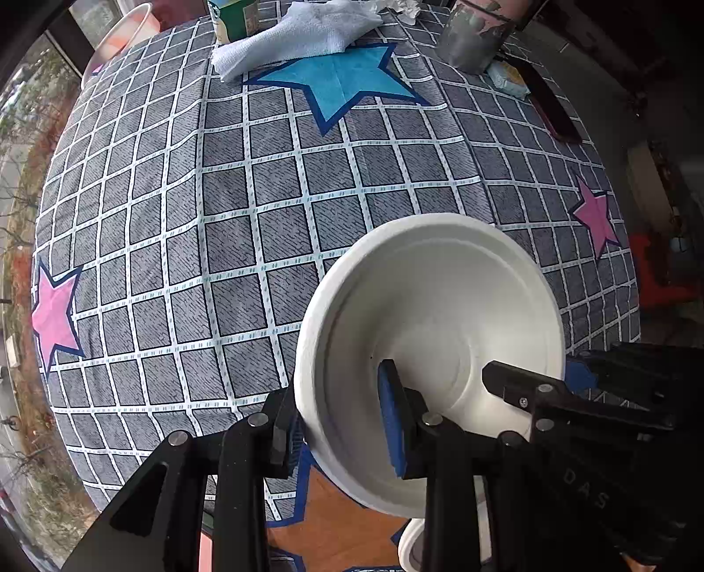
Find the depth of point (484, 469). A rough figure will do.
=> 6 cm
Estimate the distance from the camera to point (551, 399). A rough figure will do.
=> 7 cm
Depth of point (495, 324) from the viewer? A rough figure will do.
=> 13 cm
